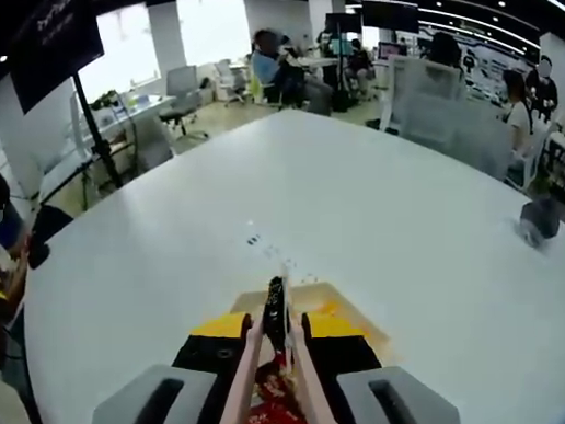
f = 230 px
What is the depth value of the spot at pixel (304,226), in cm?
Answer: 41.9 centimeters
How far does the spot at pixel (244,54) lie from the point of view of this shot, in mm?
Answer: 4340 millimeters
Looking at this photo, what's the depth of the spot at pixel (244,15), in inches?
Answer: 151.1 inches
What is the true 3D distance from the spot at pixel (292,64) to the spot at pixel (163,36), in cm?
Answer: 327.4 centimeters
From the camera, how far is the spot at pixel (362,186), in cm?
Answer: 49.2 centimeters
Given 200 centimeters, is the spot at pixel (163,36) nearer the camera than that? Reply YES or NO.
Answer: NO
